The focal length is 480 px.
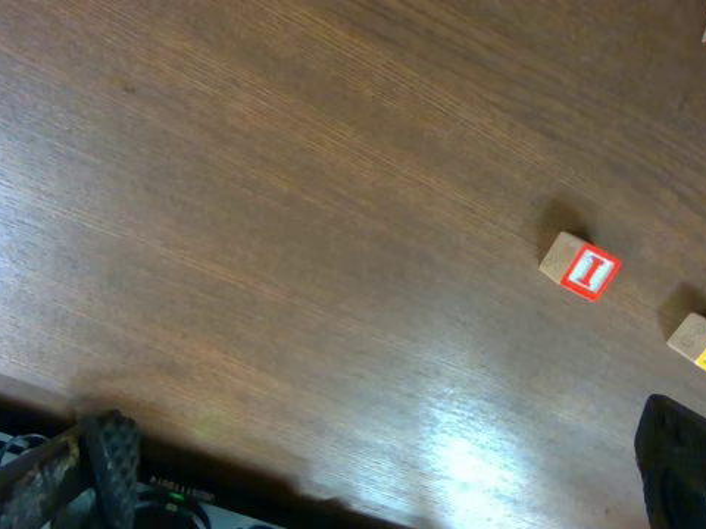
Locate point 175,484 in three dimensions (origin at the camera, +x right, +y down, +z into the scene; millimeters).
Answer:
(-118, 147, 322)

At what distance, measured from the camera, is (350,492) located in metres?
0.368

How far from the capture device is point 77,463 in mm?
74

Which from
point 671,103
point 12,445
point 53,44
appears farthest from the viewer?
point 12,445

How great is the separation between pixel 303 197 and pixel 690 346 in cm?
29.1

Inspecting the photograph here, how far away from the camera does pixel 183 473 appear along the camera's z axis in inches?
13.06

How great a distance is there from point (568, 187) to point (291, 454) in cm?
27.0

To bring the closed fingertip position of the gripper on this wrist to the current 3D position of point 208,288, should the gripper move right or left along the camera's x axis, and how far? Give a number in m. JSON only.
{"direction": "left", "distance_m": 0.095}

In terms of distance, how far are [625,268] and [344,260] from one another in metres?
0.195

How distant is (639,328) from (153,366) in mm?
343

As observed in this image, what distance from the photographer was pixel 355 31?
0.878 ft

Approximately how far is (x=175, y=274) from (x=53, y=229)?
0.074 m

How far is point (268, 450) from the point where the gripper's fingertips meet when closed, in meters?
0.283

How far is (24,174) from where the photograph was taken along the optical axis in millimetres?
282

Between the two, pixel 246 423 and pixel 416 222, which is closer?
pixel 416 222

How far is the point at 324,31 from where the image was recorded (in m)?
0.267

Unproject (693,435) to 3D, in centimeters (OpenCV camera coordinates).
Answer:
(5.4, 2.7, 7.3)

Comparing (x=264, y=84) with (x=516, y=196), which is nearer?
(x=264, y=84)

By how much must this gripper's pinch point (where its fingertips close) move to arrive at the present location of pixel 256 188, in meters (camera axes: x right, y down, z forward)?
(-0.061, -0.080, 0.197)

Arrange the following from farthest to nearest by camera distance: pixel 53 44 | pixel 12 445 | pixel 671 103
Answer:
1. pixel 12 445
2. pixel 671 103
3. pixel 53 44

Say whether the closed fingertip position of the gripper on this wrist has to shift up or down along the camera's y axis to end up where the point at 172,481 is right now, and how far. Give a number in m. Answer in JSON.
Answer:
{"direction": "down", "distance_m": 0.112}

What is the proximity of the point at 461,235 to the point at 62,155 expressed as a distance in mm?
243

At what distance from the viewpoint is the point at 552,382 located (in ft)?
1.141

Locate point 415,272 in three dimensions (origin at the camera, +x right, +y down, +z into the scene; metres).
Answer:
(0.042, 0.005, 0.314)

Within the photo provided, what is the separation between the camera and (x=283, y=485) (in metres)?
0.362

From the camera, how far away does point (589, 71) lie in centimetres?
28.1
